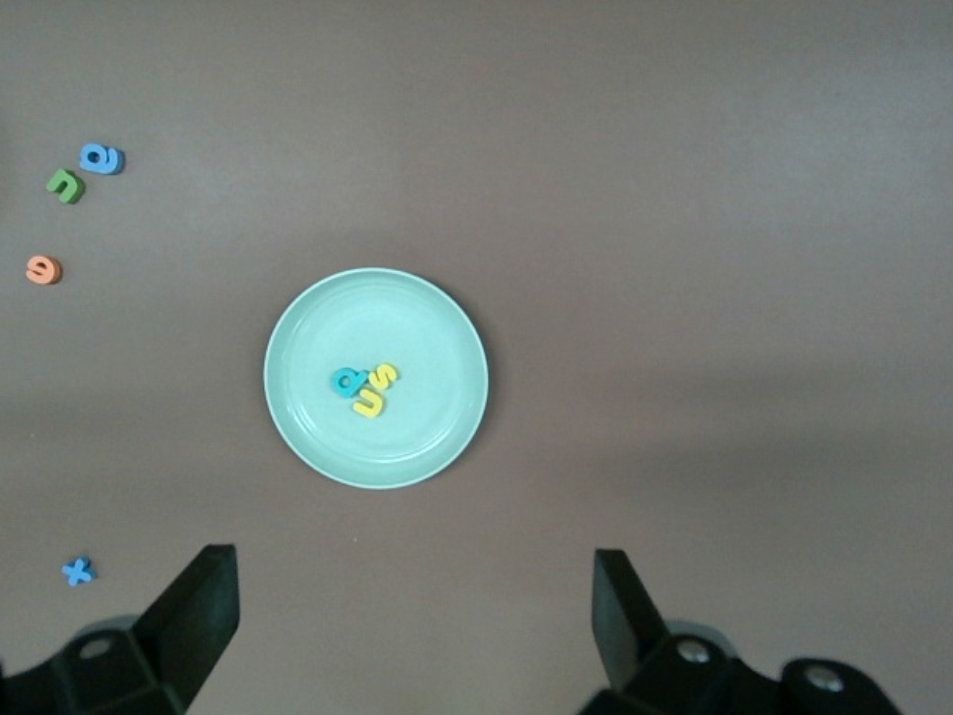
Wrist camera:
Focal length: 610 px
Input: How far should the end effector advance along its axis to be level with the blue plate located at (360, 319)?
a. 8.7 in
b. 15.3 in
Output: b
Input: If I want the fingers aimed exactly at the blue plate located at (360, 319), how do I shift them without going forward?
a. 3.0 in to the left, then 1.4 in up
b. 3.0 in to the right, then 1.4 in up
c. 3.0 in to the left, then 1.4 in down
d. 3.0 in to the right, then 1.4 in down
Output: a
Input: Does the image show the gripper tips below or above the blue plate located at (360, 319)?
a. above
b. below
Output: b
